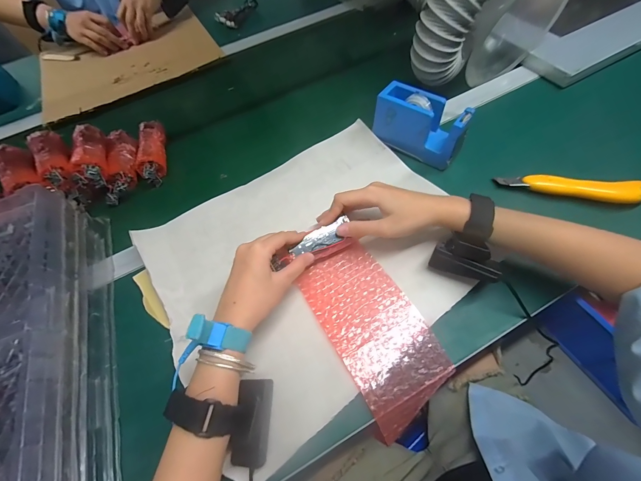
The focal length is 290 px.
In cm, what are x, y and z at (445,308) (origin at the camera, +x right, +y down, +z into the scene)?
(14.1, 7.6, 33.0)

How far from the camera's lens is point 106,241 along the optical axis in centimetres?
42.9

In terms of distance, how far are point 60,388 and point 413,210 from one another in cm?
38.9

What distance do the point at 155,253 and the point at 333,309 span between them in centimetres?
24.4

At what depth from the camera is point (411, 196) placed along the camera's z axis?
331 millimetres

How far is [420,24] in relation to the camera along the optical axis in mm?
408

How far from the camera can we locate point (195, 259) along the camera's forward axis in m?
0.390

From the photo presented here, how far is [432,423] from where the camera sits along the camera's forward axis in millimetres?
524

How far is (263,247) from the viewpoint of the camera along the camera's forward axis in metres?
0.302

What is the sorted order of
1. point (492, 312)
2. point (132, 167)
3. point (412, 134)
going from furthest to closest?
1. point (132, 167)
2. point (412, 134)
3. point (492, 312)

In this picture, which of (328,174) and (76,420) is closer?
(76,420)

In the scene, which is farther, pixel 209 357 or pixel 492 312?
pixel 492 312

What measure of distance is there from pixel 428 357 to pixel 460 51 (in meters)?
0.434

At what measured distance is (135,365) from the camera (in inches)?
13.90

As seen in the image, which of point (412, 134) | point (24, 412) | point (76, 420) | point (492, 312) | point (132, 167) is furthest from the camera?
point (132, 167)

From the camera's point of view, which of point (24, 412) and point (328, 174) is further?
point (328, 174)

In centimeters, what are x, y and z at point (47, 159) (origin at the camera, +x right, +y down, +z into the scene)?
(-39.3, -11.6, 42.4)

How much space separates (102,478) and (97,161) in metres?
0.403

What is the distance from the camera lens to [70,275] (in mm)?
343

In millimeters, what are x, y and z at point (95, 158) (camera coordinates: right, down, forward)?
(-338, -122, 442)

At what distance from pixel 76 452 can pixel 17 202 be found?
380mm

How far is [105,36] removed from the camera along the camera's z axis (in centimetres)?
69.0

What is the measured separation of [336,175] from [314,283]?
0.570 ft
